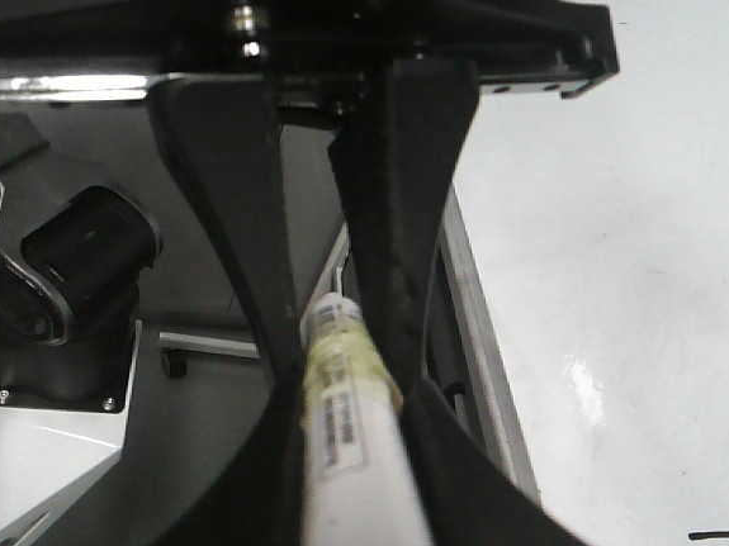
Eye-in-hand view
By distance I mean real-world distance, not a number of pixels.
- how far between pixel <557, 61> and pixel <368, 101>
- Roughly 1.7 inches.
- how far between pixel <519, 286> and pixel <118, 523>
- Roughly 37.3 inches.
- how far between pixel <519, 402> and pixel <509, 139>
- Roughly 10.4 inches.
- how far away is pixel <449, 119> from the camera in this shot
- Roughly 5.1 inches.
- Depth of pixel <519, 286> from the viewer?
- Roughly 19.9 inches.
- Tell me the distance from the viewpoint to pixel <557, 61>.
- Roughly 5.3 inches.
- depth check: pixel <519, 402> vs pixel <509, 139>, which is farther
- Pixel <509, 139>.
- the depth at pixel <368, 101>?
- Roughly 5.1 inches.
